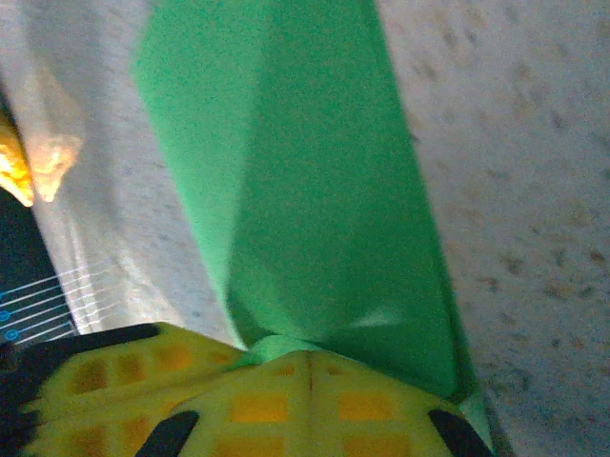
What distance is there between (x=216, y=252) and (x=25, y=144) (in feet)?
1.358

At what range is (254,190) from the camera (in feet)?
0.334

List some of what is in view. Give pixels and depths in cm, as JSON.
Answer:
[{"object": "paper", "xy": [315, 190], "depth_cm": 8.4}]

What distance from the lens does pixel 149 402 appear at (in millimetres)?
106

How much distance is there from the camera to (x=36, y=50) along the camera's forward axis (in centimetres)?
23.7

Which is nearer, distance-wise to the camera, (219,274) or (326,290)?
(326,290)

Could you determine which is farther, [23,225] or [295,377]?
[23,225]

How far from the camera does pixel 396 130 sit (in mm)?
64

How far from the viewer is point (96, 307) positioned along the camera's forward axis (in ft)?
1.279

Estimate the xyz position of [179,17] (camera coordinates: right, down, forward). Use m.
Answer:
(-0.035, -0.059, 0.102)

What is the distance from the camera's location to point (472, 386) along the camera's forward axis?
2.69 inches

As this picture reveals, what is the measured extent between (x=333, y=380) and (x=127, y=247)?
183mm

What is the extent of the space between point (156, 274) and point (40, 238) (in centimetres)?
59.1

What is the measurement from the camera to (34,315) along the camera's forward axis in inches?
25.59

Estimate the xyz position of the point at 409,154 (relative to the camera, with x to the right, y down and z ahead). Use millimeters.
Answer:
(17, -13, 63)

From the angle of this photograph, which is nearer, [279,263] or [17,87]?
[279,263]

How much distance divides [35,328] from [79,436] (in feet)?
2.319

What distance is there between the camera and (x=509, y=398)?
6.3 cm
